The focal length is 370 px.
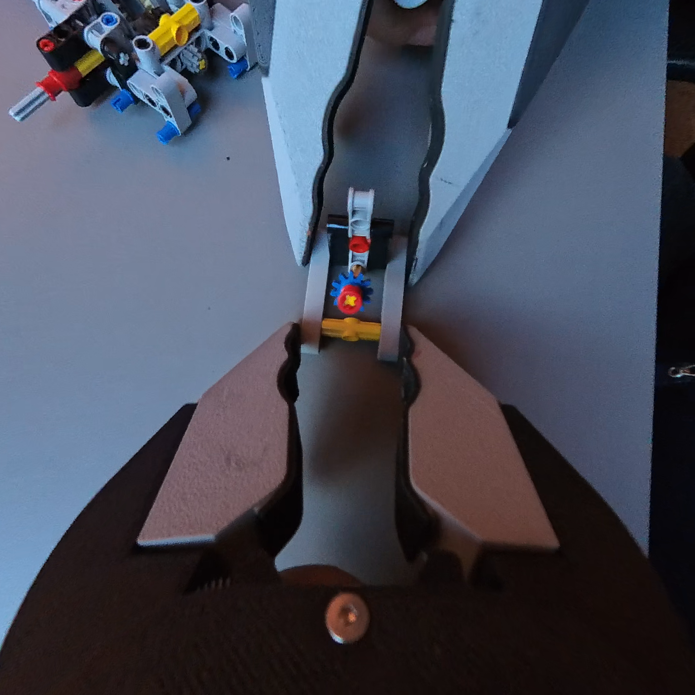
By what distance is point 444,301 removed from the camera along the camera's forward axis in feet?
0.54

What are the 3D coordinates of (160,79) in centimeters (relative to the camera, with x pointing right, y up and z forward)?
(-7.3, 10.4, 14.8)

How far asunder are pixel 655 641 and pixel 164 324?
0.544 feet

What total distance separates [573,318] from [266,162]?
15.7 centimetres

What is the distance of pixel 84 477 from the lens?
13.8 centimetres

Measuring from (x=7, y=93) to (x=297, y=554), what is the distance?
0.777ft

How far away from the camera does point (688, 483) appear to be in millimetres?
204

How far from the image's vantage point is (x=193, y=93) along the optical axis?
16.0 centimetres

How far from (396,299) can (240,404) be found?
84mm

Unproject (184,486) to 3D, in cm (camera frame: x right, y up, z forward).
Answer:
(-3.2, -2.8, 7.1)

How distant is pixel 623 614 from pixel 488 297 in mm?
131

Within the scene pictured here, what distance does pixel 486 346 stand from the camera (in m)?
0.16

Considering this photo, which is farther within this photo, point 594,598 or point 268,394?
point 268,394

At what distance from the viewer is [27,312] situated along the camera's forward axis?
5.91 inches

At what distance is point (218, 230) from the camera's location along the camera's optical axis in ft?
0.54

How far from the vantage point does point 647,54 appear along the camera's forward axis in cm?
20.0

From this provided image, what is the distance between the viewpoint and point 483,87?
0.12m

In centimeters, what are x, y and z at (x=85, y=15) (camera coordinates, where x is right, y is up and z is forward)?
(-10.6, 13.4, 15.5)

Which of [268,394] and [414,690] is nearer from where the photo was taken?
[414,690]
